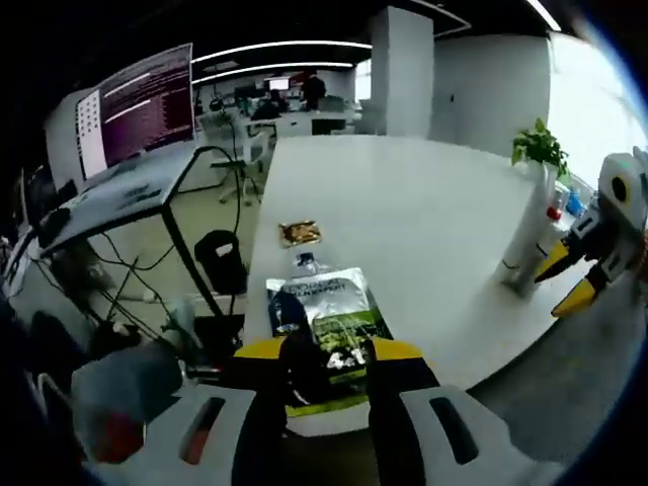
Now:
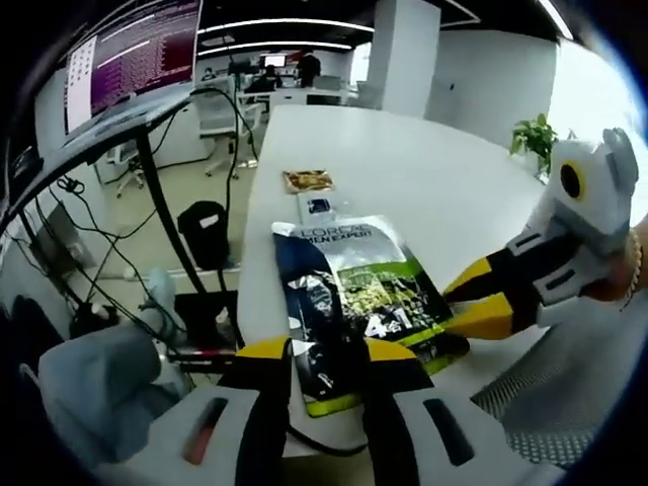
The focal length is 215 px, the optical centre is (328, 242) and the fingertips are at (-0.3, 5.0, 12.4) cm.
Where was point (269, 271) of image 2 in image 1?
[263, 318]
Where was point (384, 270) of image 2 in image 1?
[348, 319]
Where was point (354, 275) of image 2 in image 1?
[325, 323]
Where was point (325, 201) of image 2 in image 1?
[311, 255]
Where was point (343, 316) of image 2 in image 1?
[314, 351]
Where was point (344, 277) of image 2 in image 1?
[317, 325]
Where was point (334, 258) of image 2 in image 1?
[311, 309]
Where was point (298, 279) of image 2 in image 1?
[284, 325]
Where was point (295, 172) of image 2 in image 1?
[289, 224]
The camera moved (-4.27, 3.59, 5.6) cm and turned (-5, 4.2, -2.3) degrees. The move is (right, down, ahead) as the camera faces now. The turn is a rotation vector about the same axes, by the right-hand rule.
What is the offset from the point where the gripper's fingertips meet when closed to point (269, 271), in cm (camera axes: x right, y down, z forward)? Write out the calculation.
In image 1: (263, 318)
Lens distortion: too large to triangulate
Depth by eye ≈ 16.3 cm
Right of the camera ≈ -4.6 cm
Down from the camera ≈ 2.3 cm
Offset = (right, down, depth) − fingertips = (-4.6, 2.3, 16.3) − (-0.3, 5.0, 12.4) = (-4.3, -2.7, 3.9) cm
Between the fingers? no
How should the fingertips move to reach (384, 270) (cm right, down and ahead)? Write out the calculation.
In image 1: (348, 319)
Lens distortion: small
Without the rotation = (348, 319) rotated by (5, -4.2, 2.3) degrees = (329, 299)
Disparity in x = 329 − 384 = -55 px
Pixels from centre = 329 − 328 = 1 px
Depth = (focal length × move right − pixels from centre × move ahead) ÷ disparity = (215 × (-4.27) − 1 × 5.6) ÷ (-55) = (-918.05 − 5.6) ÷ (-55) = -923.65 ÷ (-55) = 16.8 cm
Right of the camera ≈ 4.5 cm
Down from the camera ≈ 2.3 cm
Offset = (right, down, depth) − fingertips = (4.5, 2.3, 16.8) − (-0.3, 5.0, 12.4) = (4.8, -2.7, 4.4) cm
Between the fingers? no
